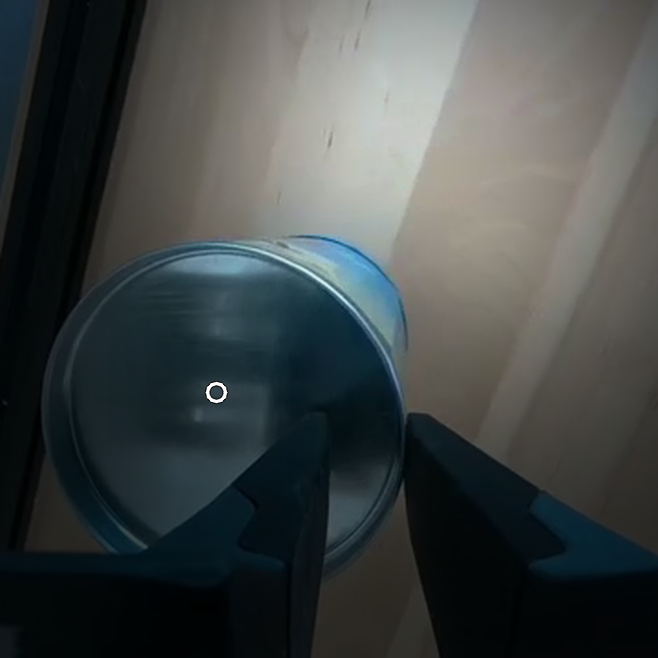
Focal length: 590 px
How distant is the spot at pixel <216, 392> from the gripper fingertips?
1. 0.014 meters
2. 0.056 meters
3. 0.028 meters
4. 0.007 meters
3. 0.028 meters
